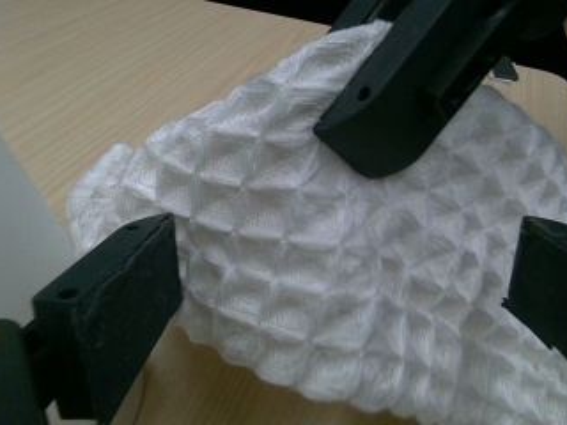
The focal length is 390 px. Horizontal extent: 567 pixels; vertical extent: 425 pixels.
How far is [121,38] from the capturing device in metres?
0.38

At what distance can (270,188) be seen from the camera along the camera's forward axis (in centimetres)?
8.0

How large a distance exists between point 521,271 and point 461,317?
3.4 centimetres

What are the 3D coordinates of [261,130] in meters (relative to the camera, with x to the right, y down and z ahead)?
(-0.004, -0.017, 0.079)

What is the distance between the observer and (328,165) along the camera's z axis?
0.279 ft

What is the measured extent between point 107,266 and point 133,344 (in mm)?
15

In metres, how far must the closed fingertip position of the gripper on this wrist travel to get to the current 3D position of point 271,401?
0.08

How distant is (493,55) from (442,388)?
87 mm

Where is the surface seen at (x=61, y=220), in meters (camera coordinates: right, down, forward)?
(-0.121, 0.004, 0.218)

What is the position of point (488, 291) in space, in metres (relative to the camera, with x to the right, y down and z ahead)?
(0.059, 0.023, 0.106)

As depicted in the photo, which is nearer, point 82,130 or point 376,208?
point 376,208

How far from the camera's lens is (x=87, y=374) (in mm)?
59

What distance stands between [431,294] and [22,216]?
10.6 centimetres

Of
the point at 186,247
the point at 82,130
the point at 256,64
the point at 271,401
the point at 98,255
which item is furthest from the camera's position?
the point at 256,64

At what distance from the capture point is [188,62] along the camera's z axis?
0.34m

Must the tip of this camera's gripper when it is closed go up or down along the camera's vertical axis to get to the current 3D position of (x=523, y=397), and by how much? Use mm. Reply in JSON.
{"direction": "down", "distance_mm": 48}

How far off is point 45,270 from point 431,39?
105 millimetres

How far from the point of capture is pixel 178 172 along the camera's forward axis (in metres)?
0.09

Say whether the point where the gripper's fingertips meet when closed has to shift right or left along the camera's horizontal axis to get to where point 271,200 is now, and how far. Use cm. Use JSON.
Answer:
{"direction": "left", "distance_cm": 2.0}

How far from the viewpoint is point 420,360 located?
102 mm

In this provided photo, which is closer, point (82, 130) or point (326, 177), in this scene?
point (326, 177)

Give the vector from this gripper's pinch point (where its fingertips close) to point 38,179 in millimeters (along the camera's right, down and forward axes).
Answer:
(-165, -27, 128)

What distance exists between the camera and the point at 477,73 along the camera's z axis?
7.5 centimetres

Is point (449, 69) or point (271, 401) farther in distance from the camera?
point (271, 401)

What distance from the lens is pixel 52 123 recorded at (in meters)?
0.28

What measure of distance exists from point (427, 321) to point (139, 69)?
1.052 ft

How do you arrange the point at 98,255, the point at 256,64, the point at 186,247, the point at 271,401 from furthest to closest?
the point at 256,64 > the point at 271,401 > the point at 186,247 > the point at 98,255
